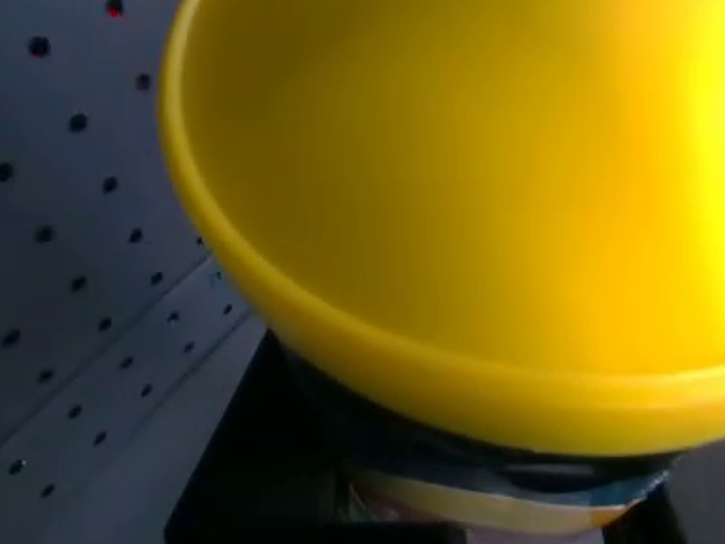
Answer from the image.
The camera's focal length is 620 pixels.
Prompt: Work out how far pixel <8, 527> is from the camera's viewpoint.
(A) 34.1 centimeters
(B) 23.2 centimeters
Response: B

